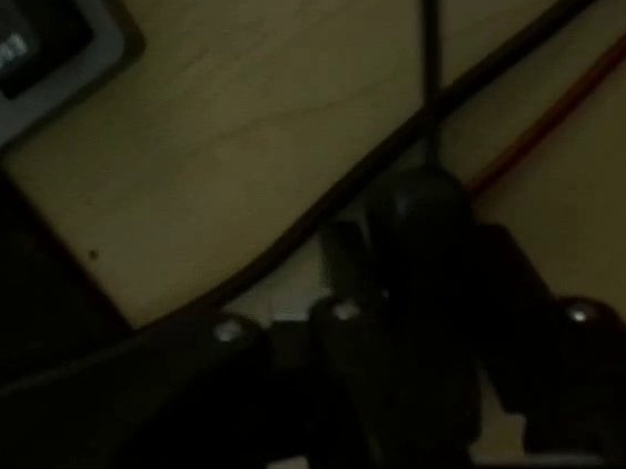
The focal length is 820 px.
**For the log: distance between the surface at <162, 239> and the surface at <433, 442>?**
around 9.8 cm

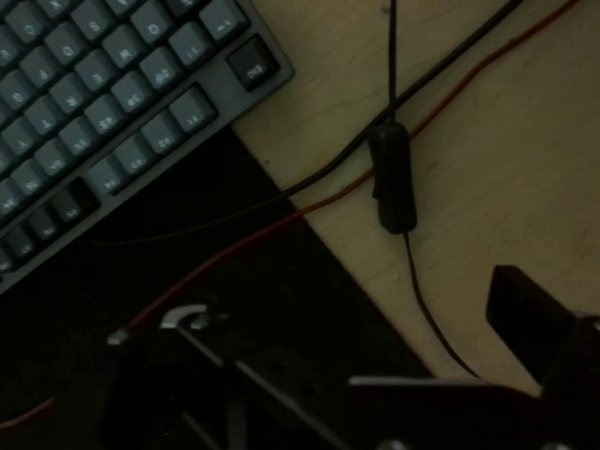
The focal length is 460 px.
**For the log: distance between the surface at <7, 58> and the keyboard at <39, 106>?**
around 2.7 cm

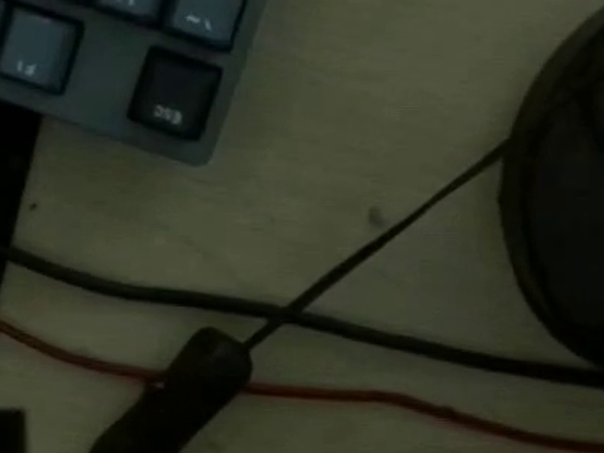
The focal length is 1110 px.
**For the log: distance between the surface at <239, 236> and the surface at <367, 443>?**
around 7.6 cm

